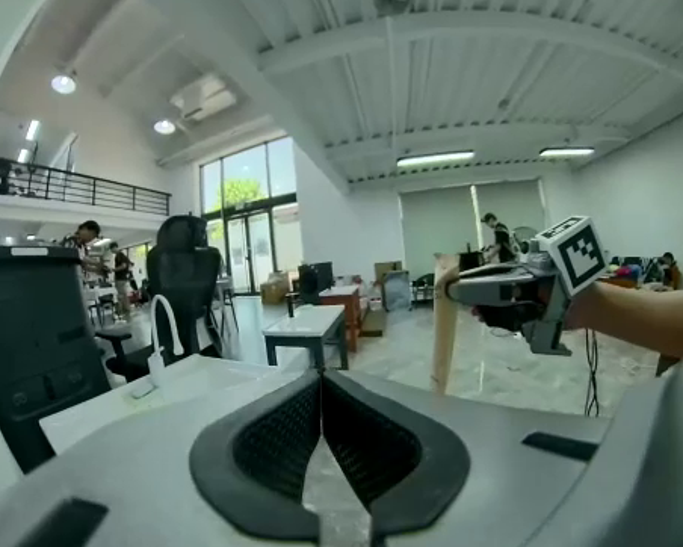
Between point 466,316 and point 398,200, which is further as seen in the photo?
point 398,200

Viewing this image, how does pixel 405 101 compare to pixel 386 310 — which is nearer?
pixel 405 101

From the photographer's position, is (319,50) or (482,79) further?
(482,79)

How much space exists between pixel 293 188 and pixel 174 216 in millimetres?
4667

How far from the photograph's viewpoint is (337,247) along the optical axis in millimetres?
4934

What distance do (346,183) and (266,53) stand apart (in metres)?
3.39

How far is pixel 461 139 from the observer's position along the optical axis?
296.9 cm

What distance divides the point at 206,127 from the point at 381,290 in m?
5.96

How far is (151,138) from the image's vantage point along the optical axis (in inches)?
174.82

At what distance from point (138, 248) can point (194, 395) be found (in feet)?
21.85

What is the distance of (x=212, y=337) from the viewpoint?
110.1 cm

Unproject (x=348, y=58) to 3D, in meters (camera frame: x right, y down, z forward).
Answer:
(0.113, -1.799, 1.466)

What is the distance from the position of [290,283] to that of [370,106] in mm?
3976

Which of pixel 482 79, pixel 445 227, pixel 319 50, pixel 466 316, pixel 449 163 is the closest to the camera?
pixel 319 50

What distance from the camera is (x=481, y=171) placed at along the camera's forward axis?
435.6 cm

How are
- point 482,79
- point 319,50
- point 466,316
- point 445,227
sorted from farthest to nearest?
point 445,227 → point 466,316 → point 482,79 → point 319,50

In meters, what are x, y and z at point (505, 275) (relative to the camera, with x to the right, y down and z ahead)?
(0.209, 0.006, 0.265)

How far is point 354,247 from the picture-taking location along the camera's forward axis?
4.90 meters

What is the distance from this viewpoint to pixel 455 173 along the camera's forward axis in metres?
4.46

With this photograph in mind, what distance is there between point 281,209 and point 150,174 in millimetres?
4022

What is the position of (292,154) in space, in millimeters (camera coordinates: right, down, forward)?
(-1133, -2850, 4960)

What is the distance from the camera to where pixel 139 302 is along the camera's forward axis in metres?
4.54

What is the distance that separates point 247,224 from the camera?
212.72 inches
